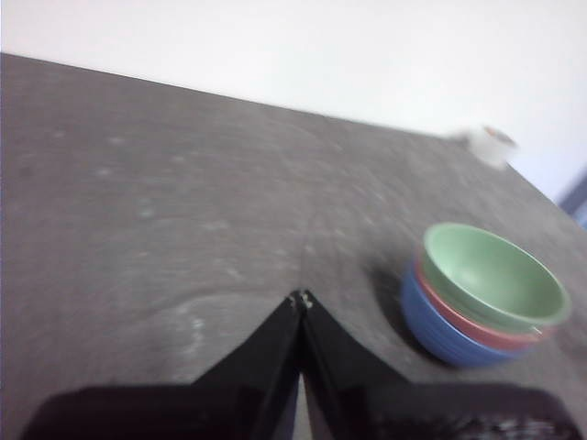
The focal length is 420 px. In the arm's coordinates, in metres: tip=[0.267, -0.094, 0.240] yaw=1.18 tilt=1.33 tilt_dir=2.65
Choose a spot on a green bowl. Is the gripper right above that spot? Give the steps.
Green bowl: at (491, 276)
Spot straight below the gripper: below the image
Gap right in the image ≈ 0.303 m
Gap up in the image ≈ 0.278 m
Image right, in the arm's axes = (cos(yaw), sin(yaw)) = (cos(1.18), sin(1.18)) = (0.381, 0.925)
Image up, in the arm's axes = (-sin(yaw), cos(yaw)) = (-0.925, 0.381)
Move = gap right * image right + gap up * image up = 0.303 * (0.381, 0.925) + 0.278 * (-0.925, 0.381) = (-0.142, 0.386) m
Target = tip + move = (0.267, -0.094) + (-0.142, 0.386) = (0.125, 0.292) m
Length of the move = sqrt((-0.142)^2 + 0.386^2) = 0.411 m
Lined up (within 0.02 m)? 0.411 >= 0.02, so no
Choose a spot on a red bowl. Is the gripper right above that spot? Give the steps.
Red bowl: at (477, 326)
Spot straight below the gripper: below the image
Gap right in the image ≈ 0.226 m
Gap up in the image ≈ 0.166 m
Image right, in the arm's axes = (cos(yaw), sin(yaw)) = (cos(1.18), sin(1.18)) = (0.381, 0.925)
Image up, in the arm's axes = (-sin(yaw), cos(yaw)) = (-0.925, 0.381)
Move = gap right * image right + gap up * image up = 0.226 * (0.381, 0.925) + 0.166 * (-0.925, 0.381) = (-0.067, 0.272) m
Target = tip + move = (0.267, -0.094) + (-0.067, 0.272) = (0.200, 0.178) m
Length of the move = sqrt((-0.067)^2 + 0.272^2) = 0.280 m
Lined up (within 0.02 m)? 0.280 >= 0.02, so no
